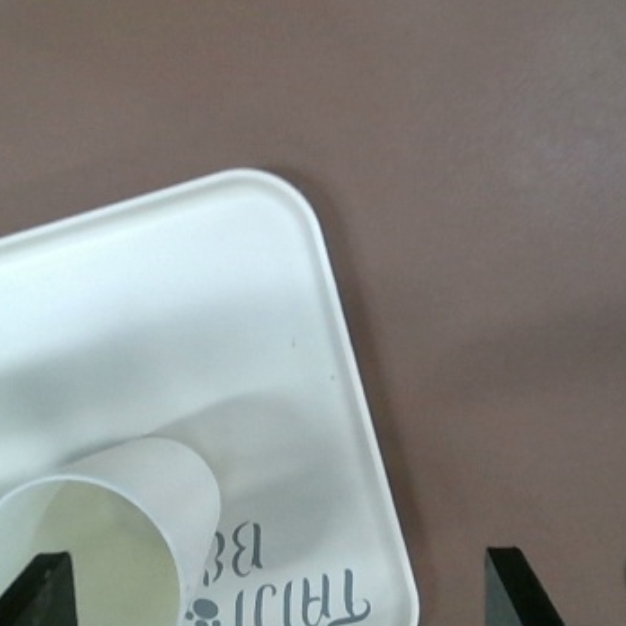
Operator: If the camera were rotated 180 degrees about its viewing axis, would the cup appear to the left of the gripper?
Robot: no
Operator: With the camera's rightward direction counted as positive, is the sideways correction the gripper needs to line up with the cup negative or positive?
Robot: negative
